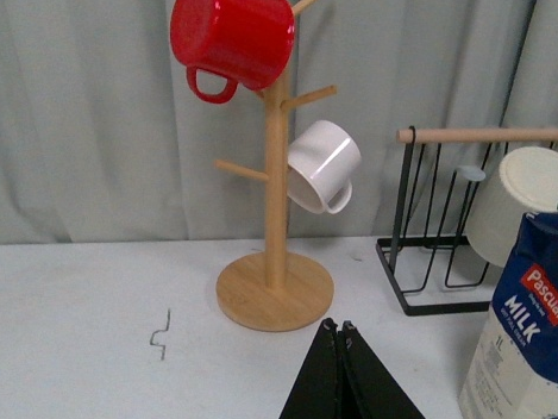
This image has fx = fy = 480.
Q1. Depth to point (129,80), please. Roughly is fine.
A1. 47 cm

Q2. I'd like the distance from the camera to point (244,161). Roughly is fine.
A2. 52 cm

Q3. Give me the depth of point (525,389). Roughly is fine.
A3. 29 cm

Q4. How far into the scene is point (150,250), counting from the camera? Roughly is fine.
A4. 59 cm

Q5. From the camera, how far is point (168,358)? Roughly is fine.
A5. 43 cm

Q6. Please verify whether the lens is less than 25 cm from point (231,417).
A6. no

